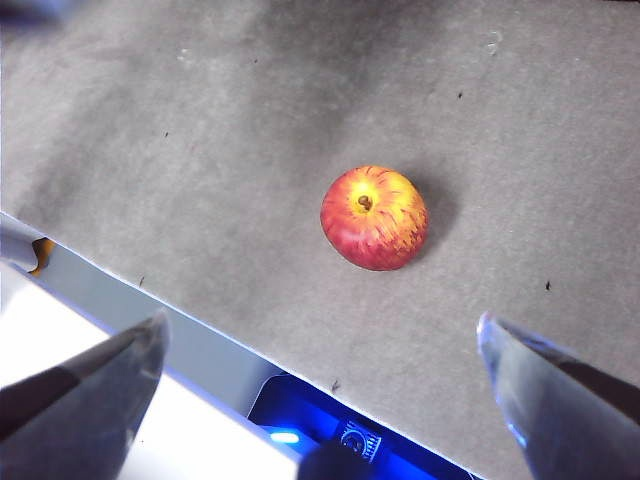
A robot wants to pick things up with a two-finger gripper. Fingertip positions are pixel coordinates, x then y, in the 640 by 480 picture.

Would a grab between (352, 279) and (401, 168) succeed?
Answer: Yes

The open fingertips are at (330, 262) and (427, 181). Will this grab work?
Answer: Yes

